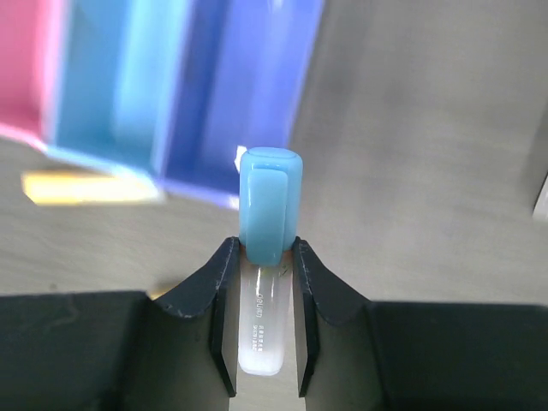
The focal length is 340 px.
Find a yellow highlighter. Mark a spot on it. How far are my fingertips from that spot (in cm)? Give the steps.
Where the fingertips would meet: at (269, 245), depth ≈ 14.9 cm
Yellow highlighter: at (46, 187), depth ≈ 27.8 cm
Forward = object depth - fingertip depth = 27.8 - 14.9 = 12.9 cm
Right of the fingertips ≈ -18.9 cm
Down from the fingertips ≈ -3.2 cm
Distance = √(forward² + right² + down²) = √(12.9² + (-18.9)² + (-3.2)²) = 23.1 cm
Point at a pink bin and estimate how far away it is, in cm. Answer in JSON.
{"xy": [29, 21], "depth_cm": 25.5}
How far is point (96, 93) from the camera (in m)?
0.24
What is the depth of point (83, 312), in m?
0.03
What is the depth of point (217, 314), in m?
0.08
